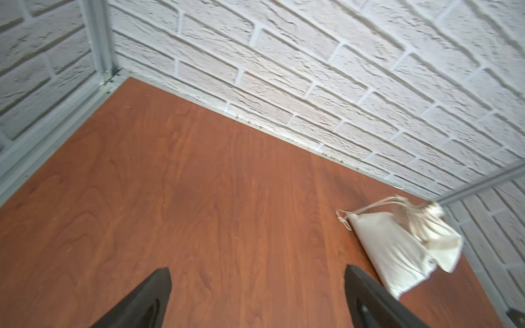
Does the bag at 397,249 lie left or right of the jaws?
Right
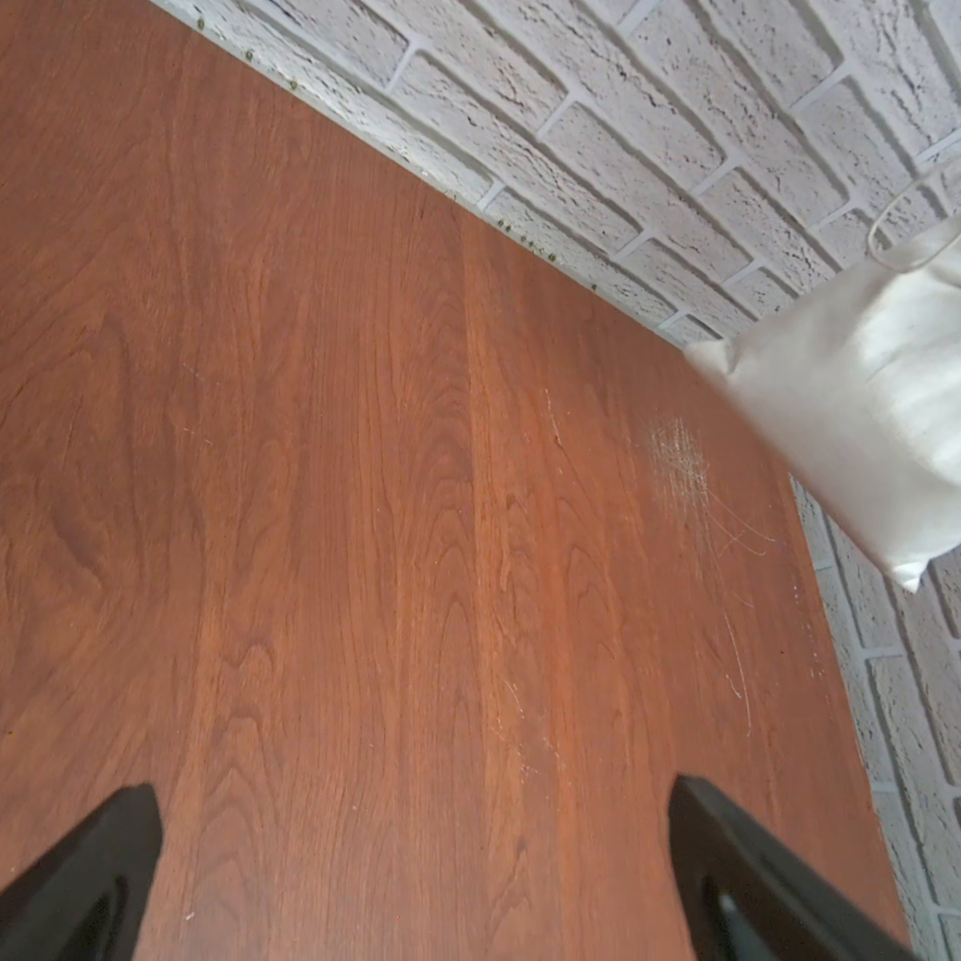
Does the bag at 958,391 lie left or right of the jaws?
Right
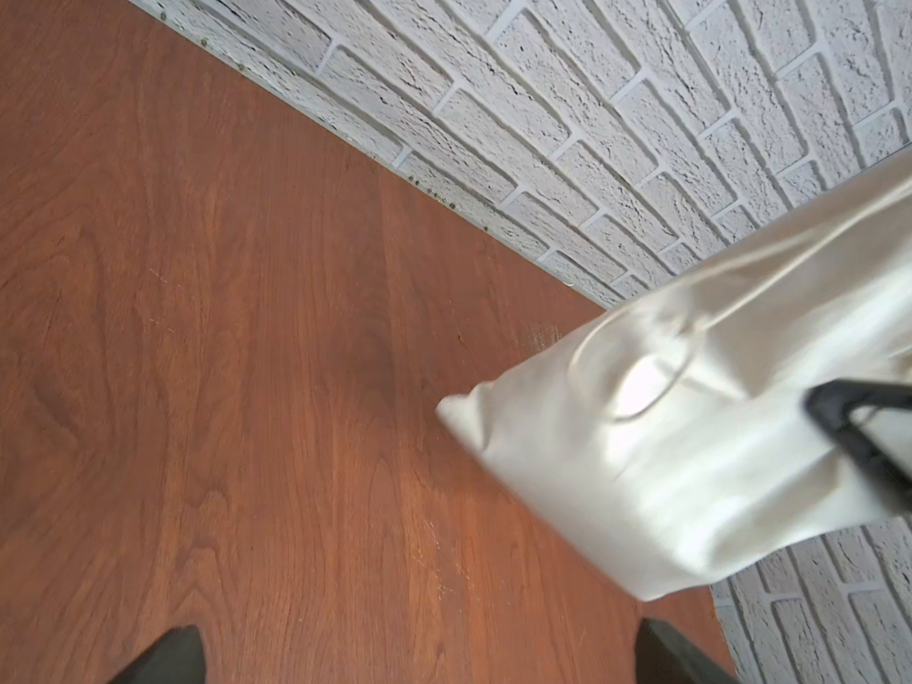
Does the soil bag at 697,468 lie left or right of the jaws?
Right
